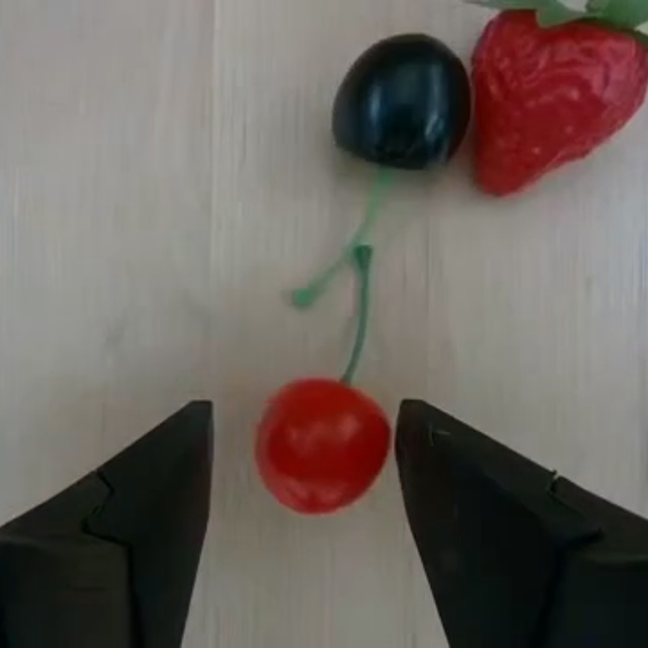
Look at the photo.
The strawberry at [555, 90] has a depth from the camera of 101 millimetres.
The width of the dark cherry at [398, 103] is 25 millimetres.
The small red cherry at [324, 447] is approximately 24 millimetres in width.
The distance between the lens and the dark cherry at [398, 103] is 107 millimetres.
